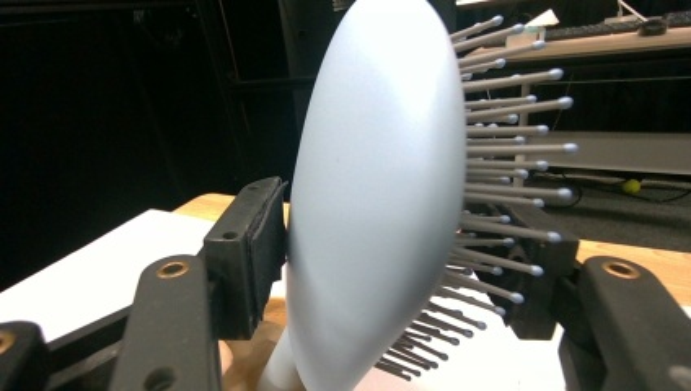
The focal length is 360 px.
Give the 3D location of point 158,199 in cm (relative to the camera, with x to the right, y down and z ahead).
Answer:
(-68.5, 1.6, 130.1)

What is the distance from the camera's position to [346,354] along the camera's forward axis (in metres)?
0.078

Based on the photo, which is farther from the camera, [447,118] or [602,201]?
[602,201]

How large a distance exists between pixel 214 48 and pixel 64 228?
768mm

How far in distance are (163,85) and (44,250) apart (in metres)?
0.638

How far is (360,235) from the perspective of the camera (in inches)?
2.81

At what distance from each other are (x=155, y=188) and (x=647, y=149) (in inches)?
69.11

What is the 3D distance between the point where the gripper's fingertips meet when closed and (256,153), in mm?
1436

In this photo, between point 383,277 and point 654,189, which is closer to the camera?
point 383,277

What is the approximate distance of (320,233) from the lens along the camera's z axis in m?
0.083

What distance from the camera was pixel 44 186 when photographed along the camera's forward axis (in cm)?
100.0

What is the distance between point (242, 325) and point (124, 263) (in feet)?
1.319

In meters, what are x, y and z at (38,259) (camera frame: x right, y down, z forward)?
(-0.877, 0.185, 1.006)

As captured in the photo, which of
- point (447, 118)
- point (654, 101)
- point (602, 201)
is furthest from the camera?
point (602, 201)

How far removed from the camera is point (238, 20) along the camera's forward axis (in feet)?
4.167

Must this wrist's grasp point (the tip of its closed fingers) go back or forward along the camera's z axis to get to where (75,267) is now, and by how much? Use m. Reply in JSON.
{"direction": "forward", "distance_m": 0.300}

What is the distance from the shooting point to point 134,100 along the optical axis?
1.181m

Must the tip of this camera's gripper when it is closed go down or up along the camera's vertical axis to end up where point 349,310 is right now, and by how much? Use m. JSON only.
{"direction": "down", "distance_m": 0.018}

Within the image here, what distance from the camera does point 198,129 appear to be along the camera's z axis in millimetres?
1388

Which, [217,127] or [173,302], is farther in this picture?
[217,127]

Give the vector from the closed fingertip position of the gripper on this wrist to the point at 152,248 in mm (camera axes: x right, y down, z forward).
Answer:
(-242, 58, 314)

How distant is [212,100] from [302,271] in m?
1.424

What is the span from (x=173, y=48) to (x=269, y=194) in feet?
4.559

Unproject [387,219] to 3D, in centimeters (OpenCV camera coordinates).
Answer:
(0.8, 0.4, 6.6)

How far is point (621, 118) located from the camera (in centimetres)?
126.0

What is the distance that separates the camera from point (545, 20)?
0.972 m

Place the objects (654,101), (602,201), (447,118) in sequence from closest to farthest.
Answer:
(447,118) → (654,101) → (602,201)
